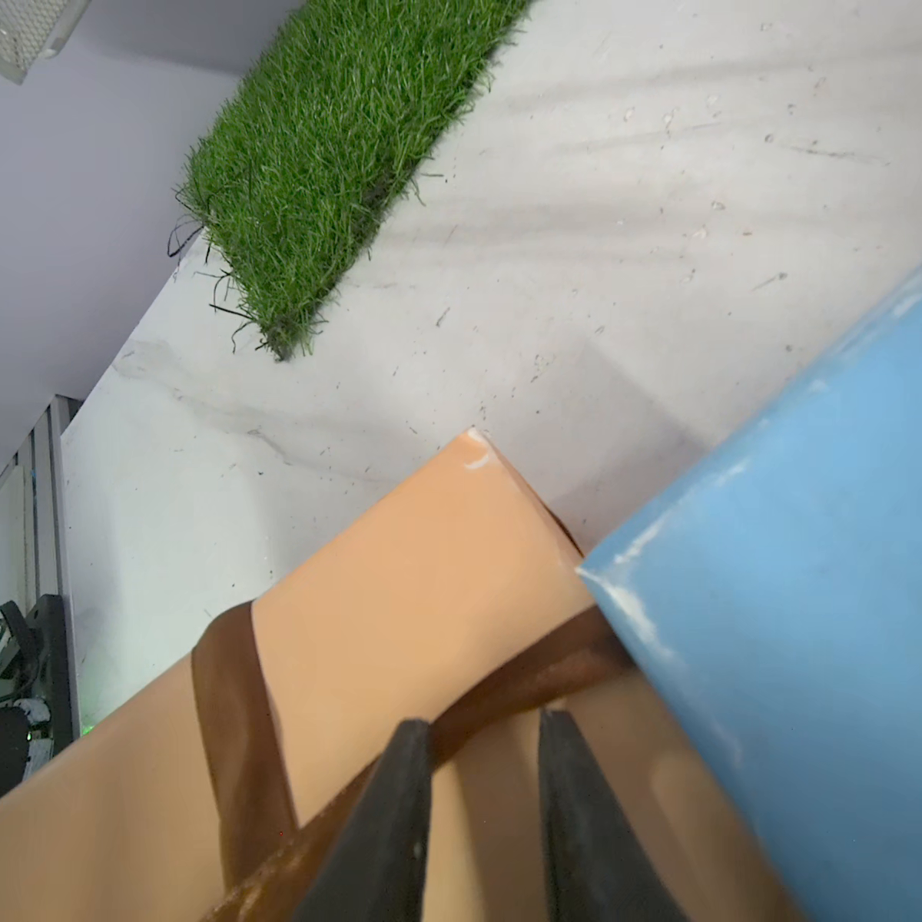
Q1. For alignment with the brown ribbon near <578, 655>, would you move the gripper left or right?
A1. right

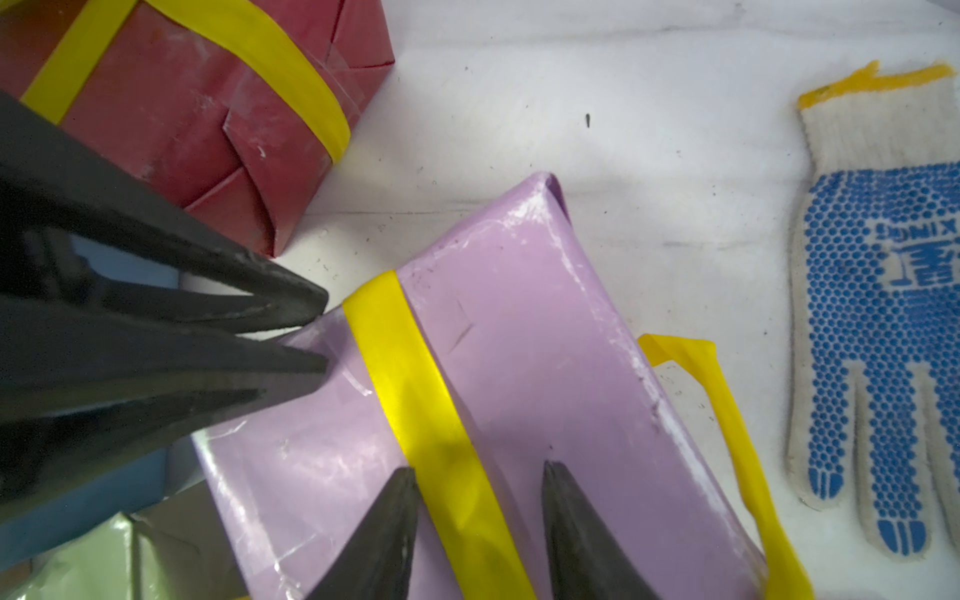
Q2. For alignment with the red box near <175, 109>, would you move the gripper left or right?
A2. left

